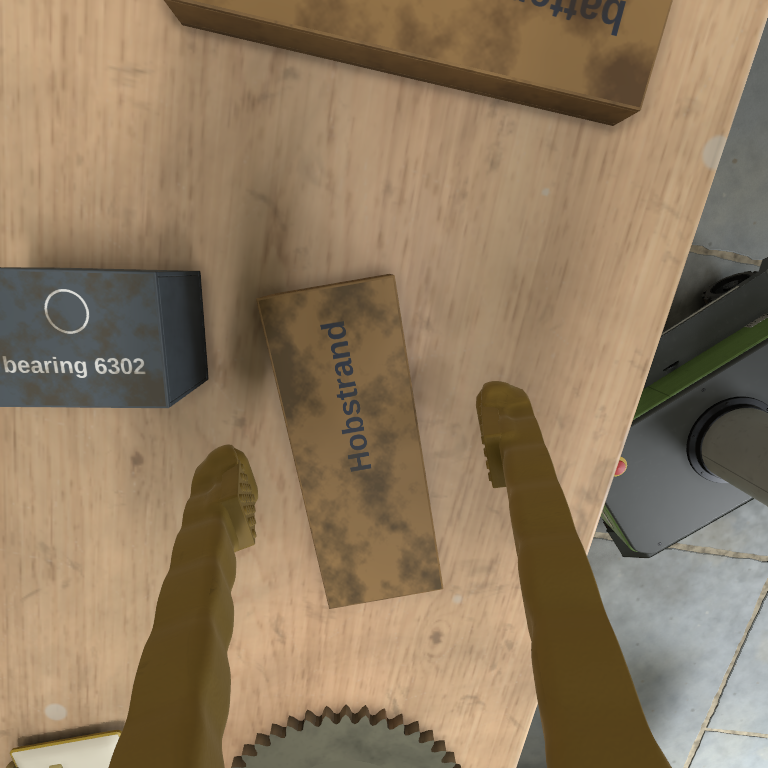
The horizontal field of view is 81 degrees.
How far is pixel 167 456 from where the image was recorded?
24.4 centimetres

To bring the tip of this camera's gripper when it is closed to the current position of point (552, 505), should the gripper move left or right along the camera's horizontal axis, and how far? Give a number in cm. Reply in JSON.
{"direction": "right", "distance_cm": 4.3}

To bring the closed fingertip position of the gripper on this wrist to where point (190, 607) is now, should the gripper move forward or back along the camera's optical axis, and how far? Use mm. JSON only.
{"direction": "back", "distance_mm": 80}

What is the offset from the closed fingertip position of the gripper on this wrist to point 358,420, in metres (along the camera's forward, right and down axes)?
(0.035, -0.005, -0.006)

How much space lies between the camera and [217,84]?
20.1 centimetres

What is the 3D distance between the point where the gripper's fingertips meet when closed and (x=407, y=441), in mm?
43

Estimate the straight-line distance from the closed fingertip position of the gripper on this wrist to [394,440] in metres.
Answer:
0.040

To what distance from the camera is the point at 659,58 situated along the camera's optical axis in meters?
0.207

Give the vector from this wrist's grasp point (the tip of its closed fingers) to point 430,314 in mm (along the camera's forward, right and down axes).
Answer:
(60, 31, -58)

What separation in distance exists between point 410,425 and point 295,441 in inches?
2.11

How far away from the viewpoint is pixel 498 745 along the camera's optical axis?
306 mm

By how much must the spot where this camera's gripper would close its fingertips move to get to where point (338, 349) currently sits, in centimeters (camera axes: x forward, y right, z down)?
(2.6, -1.3, -3.8)

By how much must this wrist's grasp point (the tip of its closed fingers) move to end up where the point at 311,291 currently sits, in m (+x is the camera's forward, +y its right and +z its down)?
(0.020, -0.024, -0.062)

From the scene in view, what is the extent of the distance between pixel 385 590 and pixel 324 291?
0.152 metres

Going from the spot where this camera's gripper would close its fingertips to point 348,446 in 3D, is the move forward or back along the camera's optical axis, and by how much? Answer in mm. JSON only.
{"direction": "forward", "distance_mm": 38}

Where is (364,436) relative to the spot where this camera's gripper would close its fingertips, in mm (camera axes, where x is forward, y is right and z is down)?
(37, -2, 2)

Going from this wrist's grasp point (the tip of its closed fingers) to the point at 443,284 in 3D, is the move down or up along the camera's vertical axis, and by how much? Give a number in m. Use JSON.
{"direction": "up", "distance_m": 0.073}

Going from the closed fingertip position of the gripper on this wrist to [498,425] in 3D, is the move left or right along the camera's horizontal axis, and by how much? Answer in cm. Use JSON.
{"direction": "right", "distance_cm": 4.2}

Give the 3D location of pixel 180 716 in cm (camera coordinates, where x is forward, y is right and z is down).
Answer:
(6.8, -3.1, 5.0)

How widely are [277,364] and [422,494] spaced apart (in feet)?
0.303
